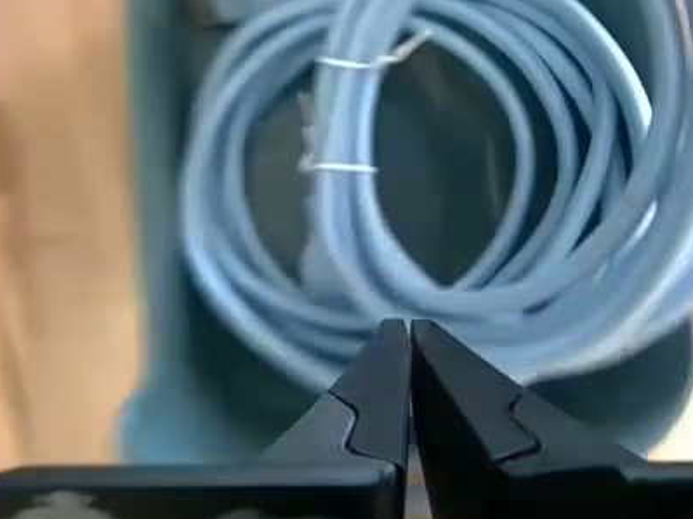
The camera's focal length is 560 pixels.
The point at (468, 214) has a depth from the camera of 20.3 centimetres.
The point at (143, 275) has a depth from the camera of 20.2 centimetres.
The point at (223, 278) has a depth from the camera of 18.3 centimetres.
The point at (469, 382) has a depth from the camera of 7.9 centimetres.
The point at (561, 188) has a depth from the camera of 16.4 centimetres.
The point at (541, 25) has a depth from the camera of 16.4 centimetres.
